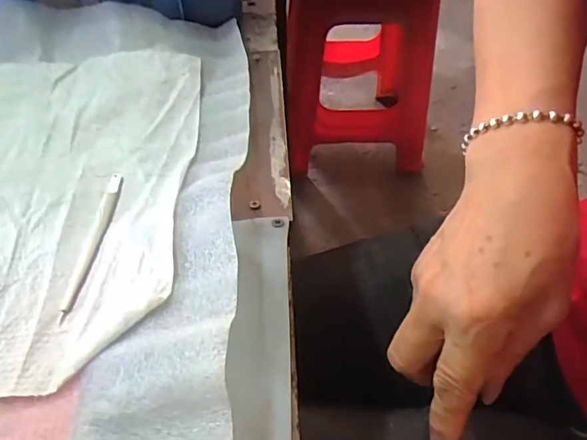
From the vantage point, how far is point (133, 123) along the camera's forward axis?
0.365 metres

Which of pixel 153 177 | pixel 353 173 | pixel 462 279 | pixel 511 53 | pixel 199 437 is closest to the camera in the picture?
pixel 199 437

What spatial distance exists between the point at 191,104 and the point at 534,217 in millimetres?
257

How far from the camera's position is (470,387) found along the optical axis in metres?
0.232

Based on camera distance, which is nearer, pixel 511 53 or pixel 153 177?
pixel 511 53

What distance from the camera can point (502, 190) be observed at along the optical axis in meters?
0.240

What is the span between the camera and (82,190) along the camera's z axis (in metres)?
0.316

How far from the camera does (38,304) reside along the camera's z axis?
260mm

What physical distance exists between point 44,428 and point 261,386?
9.7 cm

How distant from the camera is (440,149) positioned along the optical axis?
4.612 feet

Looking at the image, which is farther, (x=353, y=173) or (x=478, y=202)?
(x=353, y=173)

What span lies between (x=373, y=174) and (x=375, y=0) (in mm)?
499

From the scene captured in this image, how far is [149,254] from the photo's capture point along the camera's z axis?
266 mm

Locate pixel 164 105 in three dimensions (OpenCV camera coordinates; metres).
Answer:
(-0.100, -0.089, 0.380)

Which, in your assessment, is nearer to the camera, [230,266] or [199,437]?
[199,437]

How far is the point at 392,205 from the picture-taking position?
4.154 ft

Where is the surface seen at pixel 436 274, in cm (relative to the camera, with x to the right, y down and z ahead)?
(7.0, 2.7, 24.0)

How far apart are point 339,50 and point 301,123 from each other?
434mm

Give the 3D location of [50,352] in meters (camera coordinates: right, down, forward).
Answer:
(-0.120, 0.065, 0.241)

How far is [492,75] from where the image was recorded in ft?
0.896

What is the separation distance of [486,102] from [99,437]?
256mm

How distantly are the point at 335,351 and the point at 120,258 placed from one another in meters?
0.191

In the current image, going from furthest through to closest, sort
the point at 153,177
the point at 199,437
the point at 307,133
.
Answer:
the point at 307,133 → the point at 153,177 → the point at 199,437
